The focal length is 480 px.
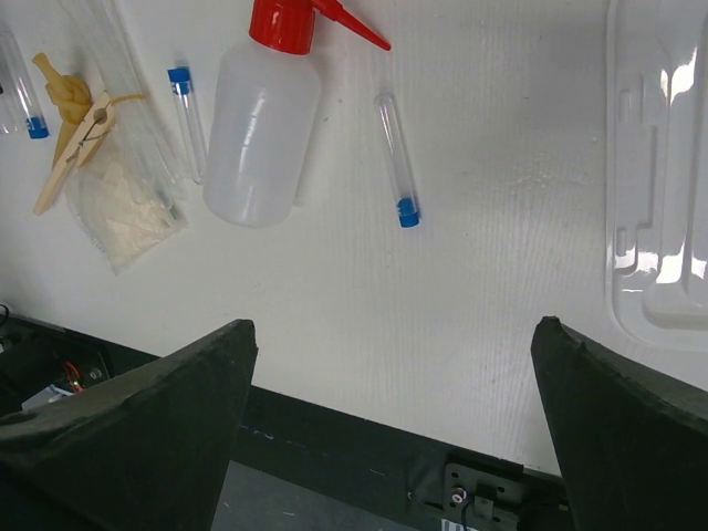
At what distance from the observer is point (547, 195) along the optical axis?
10.78 inches

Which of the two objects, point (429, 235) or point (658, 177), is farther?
point (429, 235)

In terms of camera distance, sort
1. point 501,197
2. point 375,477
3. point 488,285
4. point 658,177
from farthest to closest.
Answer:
point 375,477 > point 488,285 > point 501,197 > point 658,177

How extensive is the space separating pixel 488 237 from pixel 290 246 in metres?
0.157

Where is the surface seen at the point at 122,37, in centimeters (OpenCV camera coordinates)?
(-16.8, -16.7, 36.4)

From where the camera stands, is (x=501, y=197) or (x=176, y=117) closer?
(x=501, y=197)

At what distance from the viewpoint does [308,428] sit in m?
0.475

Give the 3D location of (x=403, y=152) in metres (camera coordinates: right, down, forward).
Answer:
(0.032, -0.072, 0.304)

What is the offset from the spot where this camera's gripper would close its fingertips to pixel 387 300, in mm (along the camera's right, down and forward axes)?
(13, 7, 212)

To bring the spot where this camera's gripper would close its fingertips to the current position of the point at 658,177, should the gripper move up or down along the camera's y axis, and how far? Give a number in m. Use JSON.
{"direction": "up", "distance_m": 0.065}

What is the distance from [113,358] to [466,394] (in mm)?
422

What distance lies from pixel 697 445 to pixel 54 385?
72.1cm

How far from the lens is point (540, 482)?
1.218ft

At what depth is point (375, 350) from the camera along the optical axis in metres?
0.388

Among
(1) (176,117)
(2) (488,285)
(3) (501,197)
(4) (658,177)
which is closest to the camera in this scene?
(4) (658,177)

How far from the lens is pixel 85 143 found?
0.412m

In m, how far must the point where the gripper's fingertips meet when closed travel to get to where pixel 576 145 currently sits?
0.176

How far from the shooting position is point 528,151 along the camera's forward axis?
0.268m

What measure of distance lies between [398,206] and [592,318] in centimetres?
14.5

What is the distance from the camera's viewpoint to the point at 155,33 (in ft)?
1.154

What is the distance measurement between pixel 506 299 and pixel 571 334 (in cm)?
20.3

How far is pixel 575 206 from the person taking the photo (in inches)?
10.59

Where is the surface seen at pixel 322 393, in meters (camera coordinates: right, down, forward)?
(-0.028, 0.117, 0.442)

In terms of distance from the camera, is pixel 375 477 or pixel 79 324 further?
pixel 79 324

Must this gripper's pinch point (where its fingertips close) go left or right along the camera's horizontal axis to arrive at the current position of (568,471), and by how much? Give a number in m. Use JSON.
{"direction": "right", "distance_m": 0.041}

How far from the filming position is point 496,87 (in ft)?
0.861
